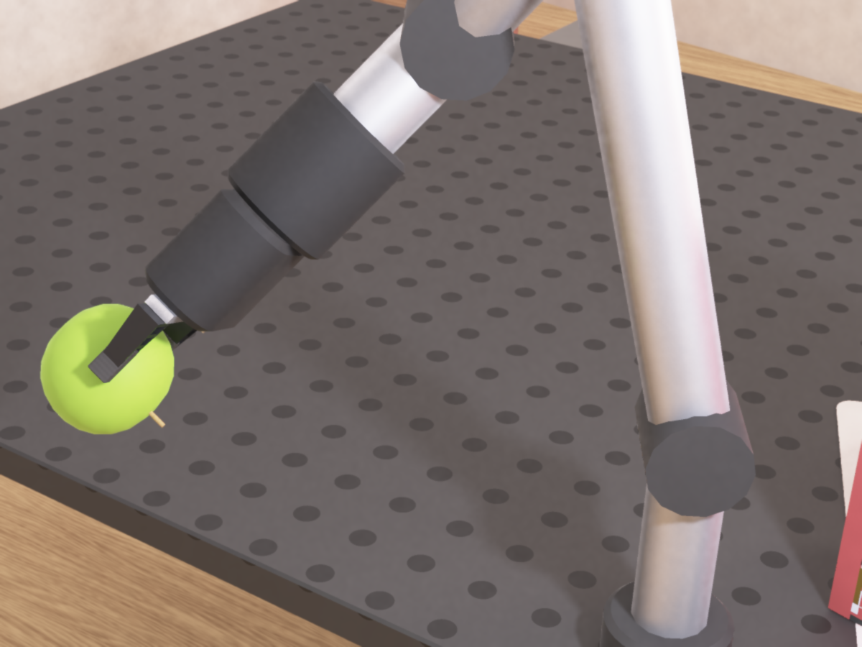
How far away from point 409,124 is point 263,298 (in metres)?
0.522

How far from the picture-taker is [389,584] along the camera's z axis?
95.2cm

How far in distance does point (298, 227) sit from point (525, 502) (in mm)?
338

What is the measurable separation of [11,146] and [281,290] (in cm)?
42.8

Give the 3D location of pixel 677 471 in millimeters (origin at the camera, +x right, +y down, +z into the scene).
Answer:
(129, 77, 797)

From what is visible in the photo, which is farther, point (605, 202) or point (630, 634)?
point (605, 202)

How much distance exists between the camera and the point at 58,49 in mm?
3718

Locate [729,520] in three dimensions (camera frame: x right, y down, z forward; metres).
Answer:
(0.201, 0.132, 1.024)

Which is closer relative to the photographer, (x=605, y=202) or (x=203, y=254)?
(x=203, y=254)

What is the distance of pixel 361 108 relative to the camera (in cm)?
77.5

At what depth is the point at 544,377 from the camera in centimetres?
118.2

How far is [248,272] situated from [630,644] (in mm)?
306

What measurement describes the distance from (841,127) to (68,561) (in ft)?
3.934

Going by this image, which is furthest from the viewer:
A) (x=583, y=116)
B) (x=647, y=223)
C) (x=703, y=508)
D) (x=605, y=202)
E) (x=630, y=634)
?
(x=583, y=116)

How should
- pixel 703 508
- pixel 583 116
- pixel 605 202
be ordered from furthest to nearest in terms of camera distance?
pixel 583 116
pixel 605 202
pixel 703 508

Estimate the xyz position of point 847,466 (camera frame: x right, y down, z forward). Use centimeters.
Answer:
(29.8, 10.2, 108.6)

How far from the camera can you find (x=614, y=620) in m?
0.874

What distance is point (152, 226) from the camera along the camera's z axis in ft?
4.593

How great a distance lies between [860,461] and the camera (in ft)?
2.919

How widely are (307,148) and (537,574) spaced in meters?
0.343

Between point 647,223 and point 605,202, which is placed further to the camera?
point 605,202

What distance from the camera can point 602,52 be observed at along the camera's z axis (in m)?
0.704

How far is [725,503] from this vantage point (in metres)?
0.805
